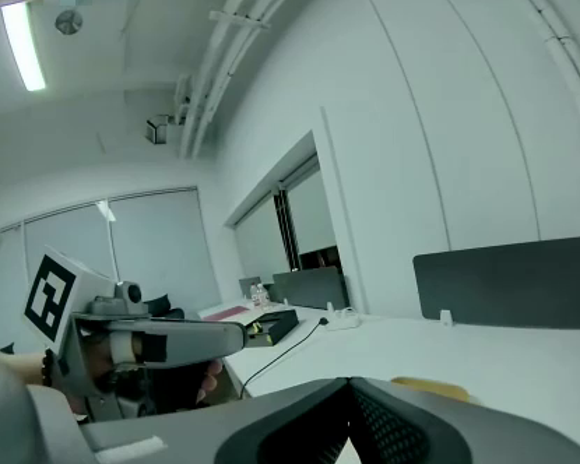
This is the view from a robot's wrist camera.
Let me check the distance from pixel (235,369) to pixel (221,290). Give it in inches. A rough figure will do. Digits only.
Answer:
86
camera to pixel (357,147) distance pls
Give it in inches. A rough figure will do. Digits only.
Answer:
37
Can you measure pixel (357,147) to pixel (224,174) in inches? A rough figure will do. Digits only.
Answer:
86
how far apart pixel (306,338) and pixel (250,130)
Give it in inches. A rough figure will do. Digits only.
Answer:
73
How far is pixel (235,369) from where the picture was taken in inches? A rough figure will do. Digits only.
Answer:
27
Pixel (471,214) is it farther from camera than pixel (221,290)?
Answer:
no
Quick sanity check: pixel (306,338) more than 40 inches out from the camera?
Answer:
no
